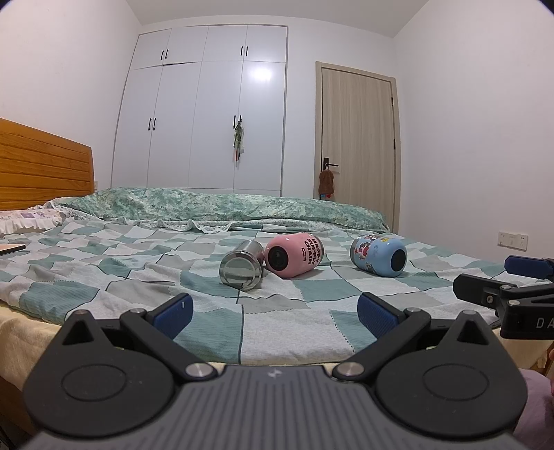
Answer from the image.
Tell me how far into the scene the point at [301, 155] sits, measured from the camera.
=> 2.28 m
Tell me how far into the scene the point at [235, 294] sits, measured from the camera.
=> 0.35 m
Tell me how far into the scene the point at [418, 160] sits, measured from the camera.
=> 2.10 m
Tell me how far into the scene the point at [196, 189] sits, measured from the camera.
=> 2.24 m
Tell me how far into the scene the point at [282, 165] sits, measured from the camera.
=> 2.27 m
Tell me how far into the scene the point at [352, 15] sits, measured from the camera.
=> 1.99 m
